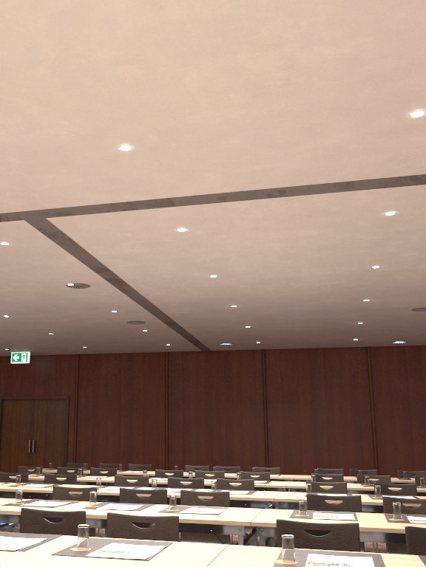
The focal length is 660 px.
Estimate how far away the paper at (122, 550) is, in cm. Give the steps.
Opposite edges: (87, 554), (167, 545)
True span ≈ 38.4 cm
Apparent span = √((167 − 87)² + (554 − 545)²) = 81 px
Depth = focal length × true span / apparent span = 660 × 38.4 / 81 = 312.9 cm
